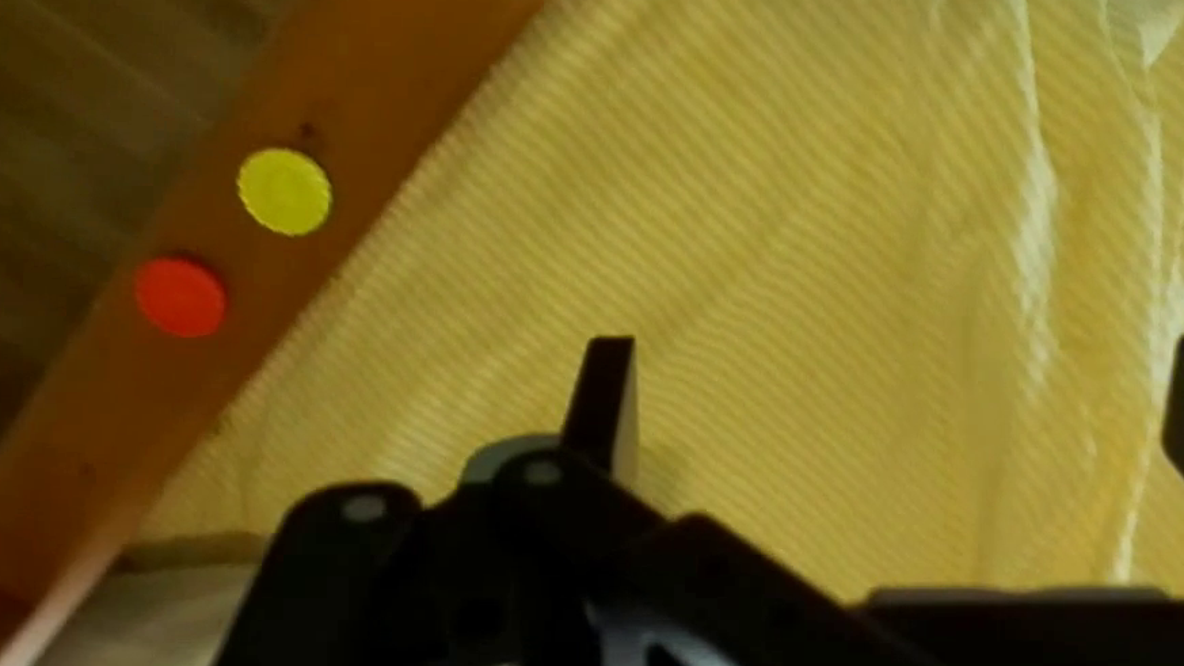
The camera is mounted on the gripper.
**Question:** What does the orange disc measure across?
**Answer:** 3.5 centimetres

